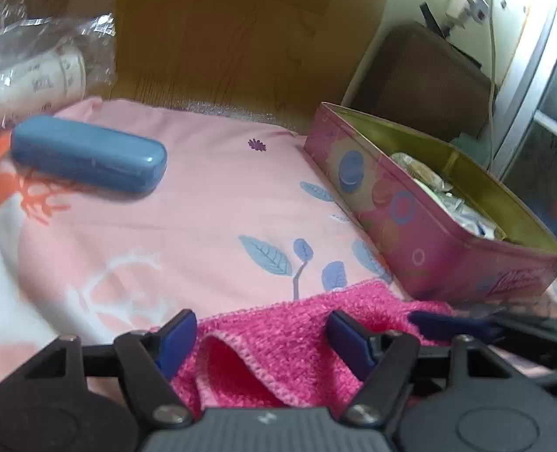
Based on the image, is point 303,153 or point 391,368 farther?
point 303,153

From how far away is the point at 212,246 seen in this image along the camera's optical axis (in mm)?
208

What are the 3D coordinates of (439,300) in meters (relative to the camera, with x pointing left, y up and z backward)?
(-0.128, -0.058, -0.233)

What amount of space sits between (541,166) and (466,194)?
10.56 inches

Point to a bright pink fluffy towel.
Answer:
(302, 312)

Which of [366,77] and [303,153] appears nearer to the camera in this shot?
[303,153]

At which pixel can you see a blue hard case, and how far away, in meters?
(87, 158), 0.212 meters

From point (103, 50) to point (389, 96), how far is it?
0.431 meters

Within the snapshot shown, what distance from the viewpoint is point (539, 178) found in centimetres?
54.1

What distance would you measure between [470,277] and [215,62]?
39.1 centimetres

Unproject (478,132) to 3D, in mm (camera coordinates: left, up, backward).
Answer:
(-441, 207, -603)

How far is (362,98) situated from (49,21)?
46.1cm

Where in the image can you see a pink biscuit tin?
(434,246)

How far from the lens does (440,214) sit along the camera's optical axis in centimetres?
21.1

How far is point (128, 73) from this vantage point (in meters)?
0.370

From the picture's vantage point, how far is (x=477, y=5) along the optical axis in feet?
1.307

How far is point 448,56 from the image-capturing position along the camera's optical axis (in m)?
0.468

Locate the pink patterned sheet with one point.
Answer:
[193, 211]

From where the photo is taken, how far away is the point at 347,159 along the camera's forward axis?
1.047ft

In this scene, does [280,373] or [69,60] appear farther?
[69,60]

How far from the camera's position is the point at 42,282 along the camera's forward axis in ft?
0.446
